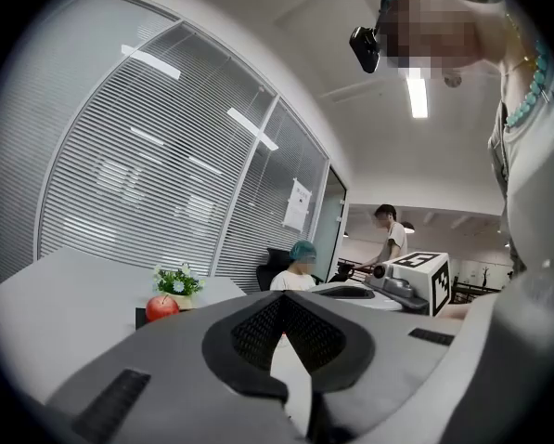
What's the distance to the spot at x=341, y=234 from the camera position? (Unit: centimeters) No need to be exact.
The spot at x=341, y=234 sits about 244cm away.
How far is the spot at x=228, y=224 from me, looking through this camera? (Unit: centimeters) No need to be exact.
It's 95cm away.
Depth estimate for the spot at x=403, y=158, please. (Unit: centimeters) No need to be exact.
It's roughly 203cm from the lens.
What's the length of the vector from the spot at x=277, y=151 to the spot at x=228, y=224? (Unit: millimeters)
Somewhere around 789mm.
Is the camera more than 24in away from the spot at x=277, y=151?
Yes.
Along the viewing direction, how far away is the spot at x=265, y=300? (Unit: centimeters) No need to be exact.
Approximately 9cm.
